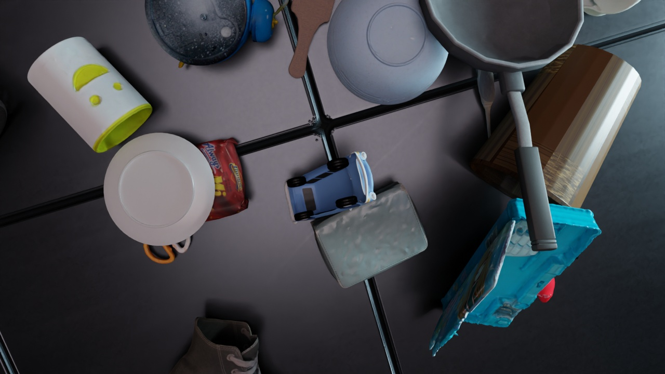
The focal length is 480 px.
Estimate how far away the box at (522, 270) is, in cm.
54.6
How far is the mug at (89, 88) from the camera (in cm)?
54.9
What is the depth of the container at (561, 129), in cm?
55.4
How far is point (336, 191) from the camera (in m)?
0.53
